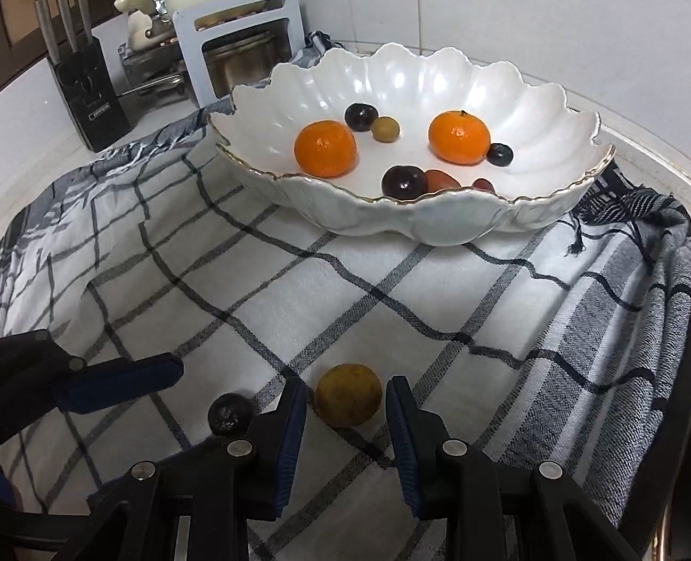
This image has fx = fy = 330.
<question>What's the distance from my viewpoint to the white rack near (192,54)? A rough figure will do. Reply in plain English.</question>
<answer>The image puts the white rack near (192,54) at a depth of 30 centimeters.</answer>
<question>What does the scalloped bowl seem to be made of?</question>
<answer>Glazed ceramic or porcelain</answer>
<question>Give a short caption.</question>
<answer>A robotic gripper reaches toward a small round fruit in front of a bowl of fruit.</answer>
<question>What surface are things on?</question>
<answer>They are on a surface covered with a white cloth with dark checks.</answer>
